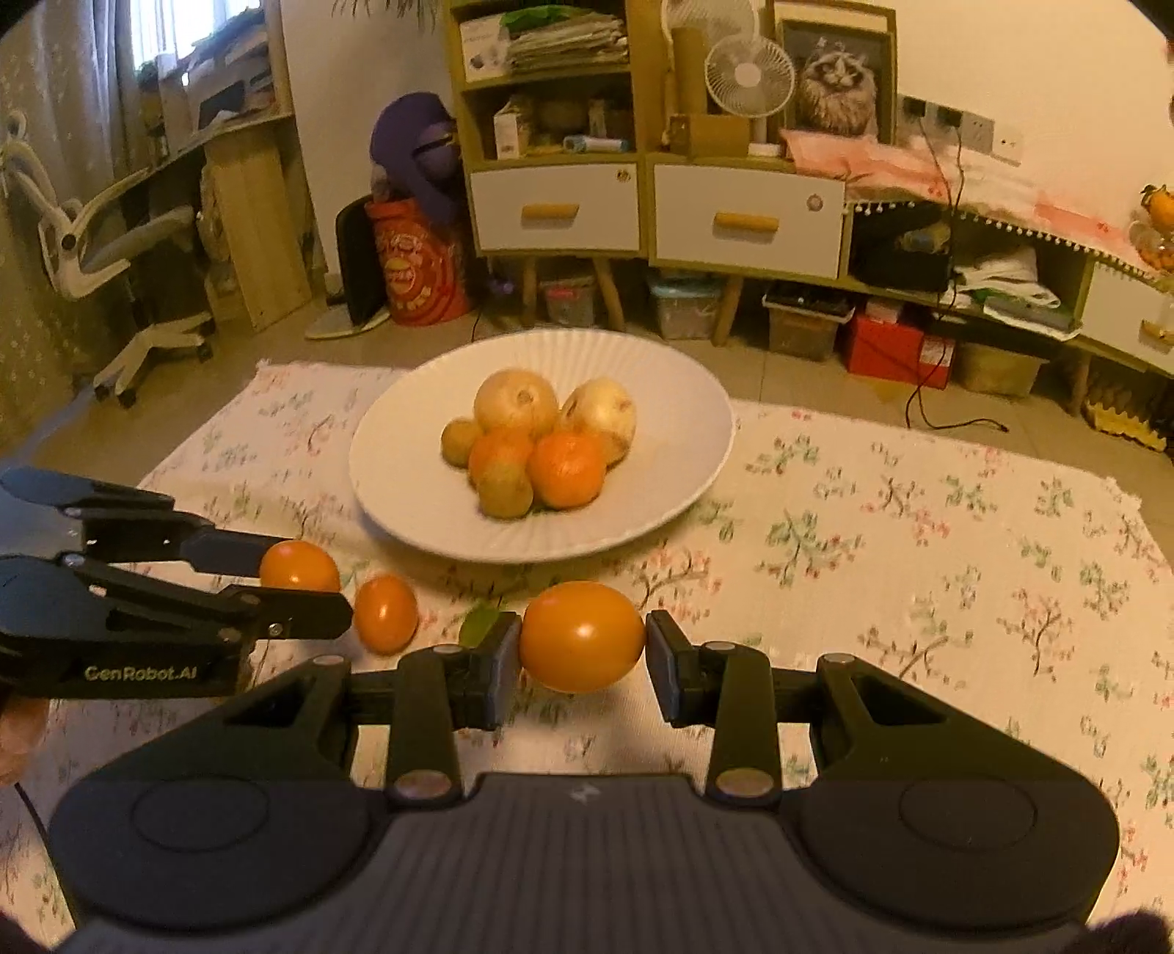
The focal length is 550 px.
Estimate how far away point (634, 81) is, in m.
0.775
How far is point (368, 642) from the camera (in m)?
0.224
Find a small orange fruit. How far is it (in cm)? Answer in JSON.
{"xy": [569, 465], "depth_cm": 26.1}
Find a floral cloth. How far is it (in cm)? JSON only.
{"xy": [1009, 584], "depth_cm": 21.8}
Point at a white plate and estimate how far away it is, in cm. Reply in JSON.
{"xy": [425, 501], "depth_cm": 26.9}
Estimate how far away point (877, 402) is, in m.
0.926
